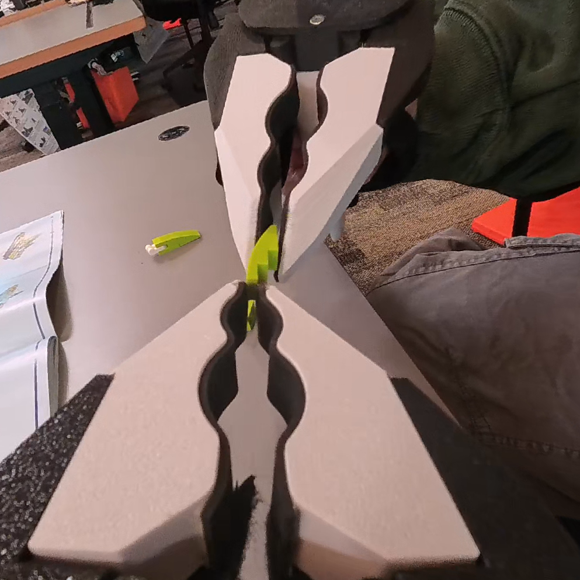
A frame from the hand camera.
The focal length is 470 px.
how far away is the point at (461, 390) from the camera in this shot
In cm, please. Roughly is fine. 36
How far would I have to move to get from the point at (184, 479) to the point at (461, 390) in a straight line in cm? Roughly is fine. 32
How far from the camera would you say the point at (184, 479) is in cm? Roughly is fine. 7
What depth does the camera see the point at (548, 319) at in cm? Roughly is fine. 35
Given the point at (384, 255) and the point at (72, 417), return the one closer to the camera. point at (72, 417)
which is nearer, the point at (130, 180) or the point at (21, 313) point at (21, 313)
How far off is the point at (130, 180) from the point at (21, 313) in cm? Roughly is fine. 20
